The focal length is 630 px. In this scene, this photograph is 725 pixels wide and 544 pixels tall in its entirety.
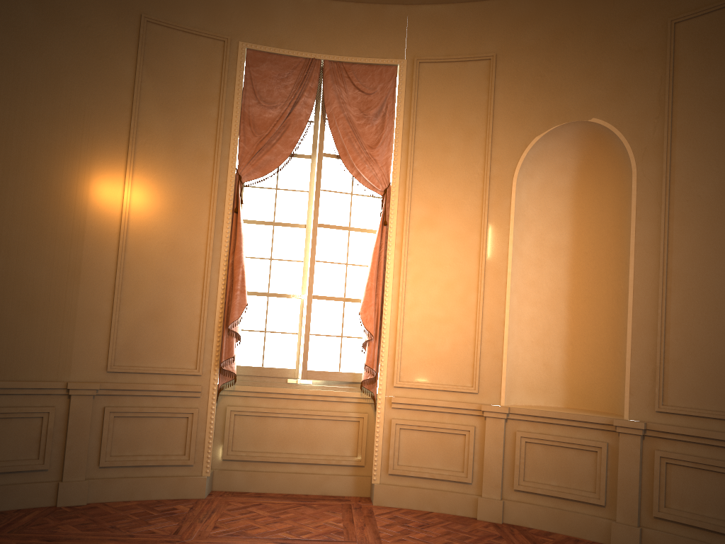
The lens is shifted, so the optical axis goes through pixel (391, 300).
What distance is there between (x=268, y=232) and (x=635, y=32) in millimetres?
3319

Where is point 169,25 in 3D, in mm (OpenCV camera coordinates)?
(-1786, -2213, 5052)

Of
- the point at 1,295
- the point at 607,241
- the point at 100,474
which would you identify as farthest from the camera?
the point at 607,241

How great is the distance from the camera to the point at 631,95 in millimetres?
4678

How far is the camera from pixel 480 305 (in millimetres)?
5074

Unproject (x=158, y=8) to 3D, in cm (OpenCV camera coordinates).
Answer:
(-186, -235, 503)

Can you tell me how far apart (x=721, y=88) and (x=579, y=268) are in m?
1.67

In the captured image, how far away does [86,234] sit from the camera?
15.4 ft

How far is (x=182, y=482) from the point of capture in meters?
4.93

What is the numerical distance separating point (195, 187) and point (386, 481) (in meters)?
2.86

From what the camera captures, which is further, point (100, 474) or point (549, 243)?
point (549, 243)

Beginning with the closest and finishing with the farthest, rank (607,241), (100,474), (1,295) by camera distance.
(1,295)
(100,474)
(607,241)

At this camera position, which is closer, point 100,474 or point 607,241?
point 100,474

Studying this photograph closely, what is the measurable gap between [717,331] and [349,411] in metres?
2.93

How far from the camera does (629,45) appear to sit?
4.72 metres

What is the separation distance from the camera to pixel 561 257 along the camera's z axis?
5.28m

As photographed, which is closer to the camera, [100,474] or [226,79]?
[100,474]

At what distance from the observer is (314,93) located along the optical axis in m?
5.39

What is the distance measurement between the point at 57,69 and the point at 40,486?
3.02 meters

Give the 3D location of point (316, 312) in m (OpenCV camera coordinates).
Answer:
(-0.64, 0.09, 5.38)

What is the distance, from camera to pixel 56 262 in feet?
15.0

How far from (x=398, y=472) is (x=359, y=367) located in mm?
946

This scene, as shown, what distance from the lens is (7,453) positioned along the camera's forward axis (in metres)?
4.37
